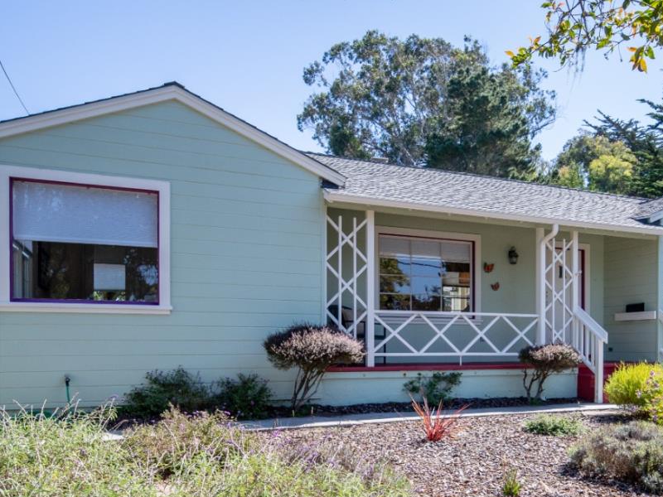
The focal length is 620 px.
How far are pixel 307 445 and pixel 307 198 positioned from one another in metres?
4.53

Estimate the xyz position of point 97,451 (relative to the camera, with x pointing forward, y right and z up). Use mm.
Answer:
(3371, -1206, -1072)

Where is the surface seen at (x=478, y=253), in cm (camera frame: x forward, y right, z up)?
(1089, 267, -9)

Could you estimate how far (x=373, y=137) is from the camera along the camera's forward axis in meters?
31.6

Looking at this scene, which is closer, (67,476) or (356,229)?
(67,476)

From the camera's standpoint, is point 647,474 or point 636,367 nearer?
point 647,474

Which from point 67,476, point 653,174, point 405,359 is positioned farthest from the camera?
point 653,174

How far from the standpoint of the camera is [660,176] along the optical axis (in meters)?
20.1

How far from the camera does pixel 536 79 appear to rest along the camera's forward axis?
29948mm

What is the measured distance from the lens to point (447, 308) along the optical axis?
1090cm

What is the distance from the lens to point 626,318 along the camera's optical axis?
437 inches

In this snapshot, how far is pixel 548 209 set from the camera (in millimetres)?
10246

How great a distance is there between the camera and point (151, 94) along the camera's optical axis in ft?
26.9

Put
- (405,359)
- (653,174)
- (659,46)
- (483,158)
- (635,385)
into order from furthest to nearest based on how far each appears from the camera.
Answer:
(483,158) → (653,174) → (405,359) → (635,385) → (659,46)

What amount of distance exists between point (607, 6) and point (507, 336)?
737 centimetres

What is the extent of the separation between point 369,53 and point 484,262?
23.7 metres

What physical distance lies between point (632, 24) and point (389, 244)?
6.59 metres

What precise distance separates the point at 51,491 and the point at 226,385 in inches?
212

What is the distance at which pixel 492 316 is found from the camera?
9.93m

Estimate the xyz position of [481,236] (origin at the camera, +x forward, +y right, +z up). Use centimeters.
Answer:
(1088, 271, 21)

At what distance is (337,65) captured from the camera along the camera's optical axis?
32985 millimetres

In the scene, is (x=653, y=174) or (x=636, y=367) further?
(x=653, y=174)

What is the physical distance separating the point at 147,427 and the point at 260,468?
1.93 metres
